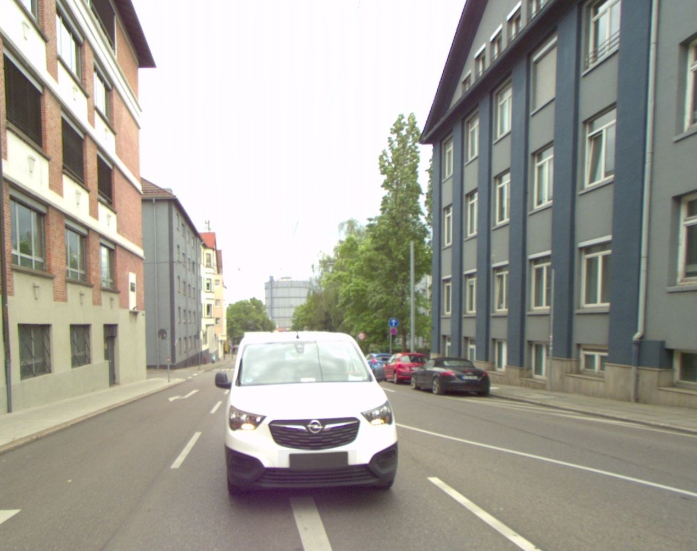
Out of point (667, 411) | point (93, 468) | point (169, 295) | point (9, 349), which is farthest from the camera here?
point (169, 295)

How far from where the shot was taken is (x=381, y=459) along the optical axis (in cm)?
462

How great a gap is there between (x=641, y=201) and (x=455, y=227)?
41.8 feet

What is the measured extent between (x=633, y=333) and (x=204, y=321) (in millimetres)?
50331

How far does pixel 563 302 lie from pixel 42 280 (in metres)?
16.9

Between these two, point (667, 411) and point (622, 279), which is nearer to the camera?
point (667, 411)

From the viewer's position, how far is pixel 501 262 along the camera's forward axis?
2340 cm

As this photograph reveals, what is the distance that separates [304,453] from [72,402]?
1361 cm

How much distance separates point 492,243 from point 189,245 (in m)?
31.5

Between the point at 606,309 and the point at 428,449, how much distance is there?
36.3 ft

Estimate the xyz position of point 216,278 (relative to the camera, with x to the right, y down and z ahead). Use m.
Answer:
(-20.95, 0.32, 76.08)

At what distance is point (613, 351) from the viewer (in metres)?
16.1

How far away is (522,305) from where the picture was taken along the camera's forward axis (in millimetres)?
21127

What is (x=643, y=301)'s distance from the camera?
15166 millimetres

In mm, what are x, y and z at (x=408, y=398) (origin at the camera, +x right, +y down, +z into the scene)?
(1915, 4240, 17374)

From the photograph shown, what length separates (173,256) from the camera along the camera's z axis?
127 ft

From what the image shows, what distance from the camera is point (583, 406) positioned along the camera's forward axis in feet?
49.6

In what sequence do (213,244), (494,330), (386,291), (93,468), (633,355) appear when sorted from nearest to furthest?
(93,468), (633,355), (494,330), (386,291), (213,244)

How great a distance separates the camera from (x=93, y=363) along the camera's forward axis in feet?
58.9

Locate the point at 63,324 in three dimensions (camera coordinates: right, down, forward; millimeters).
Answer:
(-9532, 1511, 15201)

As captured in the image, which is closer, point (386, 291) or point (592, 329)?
point (592, 329)

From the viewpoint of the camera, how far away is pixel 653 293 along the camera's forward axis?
15067mm

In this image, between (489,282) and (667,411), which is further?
(489,282)
